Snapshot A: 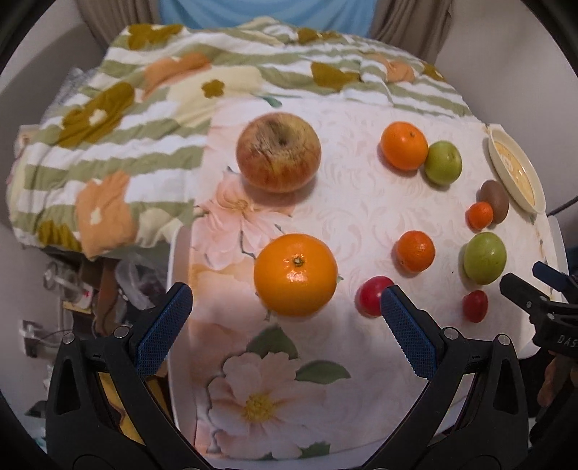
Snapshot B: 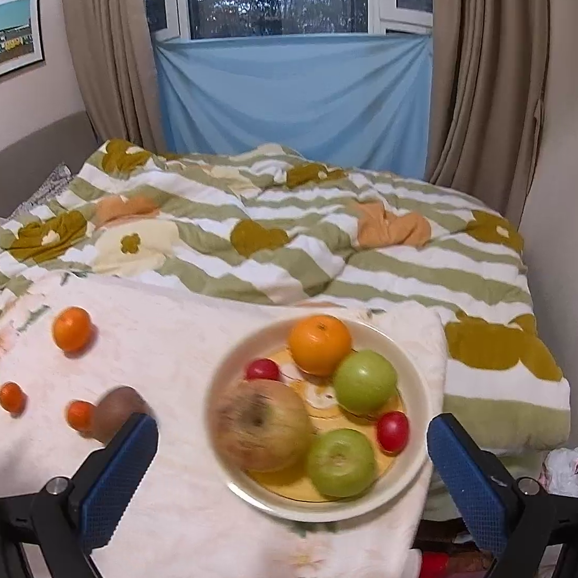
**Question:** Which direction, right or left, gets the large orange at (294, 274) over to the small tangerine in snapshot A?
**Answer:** right

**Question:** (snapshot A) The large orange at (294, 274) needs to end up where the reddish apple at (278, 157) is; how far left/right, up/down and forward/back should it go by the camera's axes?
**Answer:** 1.1 cm to the left, 8.0 cm up, 2.7 cm forward

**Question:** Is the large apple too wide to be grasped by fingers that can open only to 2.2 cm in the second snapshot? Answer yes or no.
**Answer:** yes

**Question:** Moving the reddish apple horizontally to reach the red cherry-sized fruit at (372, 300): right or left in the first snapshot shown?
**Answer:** right

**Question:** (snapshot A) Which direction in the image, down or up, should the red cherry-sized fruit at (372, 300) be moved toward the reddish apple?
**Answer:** up

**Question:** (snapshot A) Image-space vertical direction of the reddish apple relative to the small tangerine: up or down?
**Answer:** up

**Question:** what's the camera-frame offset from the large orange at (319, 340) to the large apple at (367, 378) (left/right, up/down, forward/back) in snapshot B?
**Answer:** 3.6 cm to the right, 3.0 cm down, 2.9 cm back

